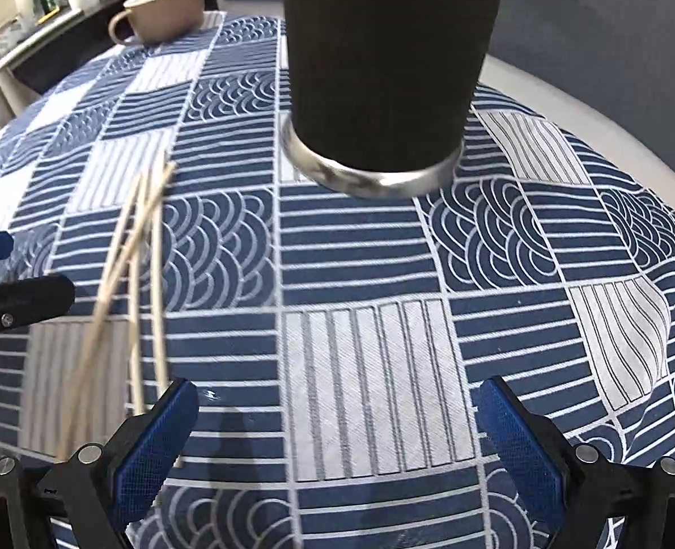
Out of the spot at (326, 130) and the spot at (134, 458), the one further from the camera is the spot at (326, 130).
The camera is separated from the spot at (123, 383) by 13.1 centimetres.
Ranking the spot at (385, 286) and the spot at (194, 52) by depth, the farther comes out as the spot at (194, 52).
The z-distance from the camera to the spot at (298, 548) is 10.1 centimetres.
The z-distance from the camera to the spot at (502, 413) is 9.1 centimetres.
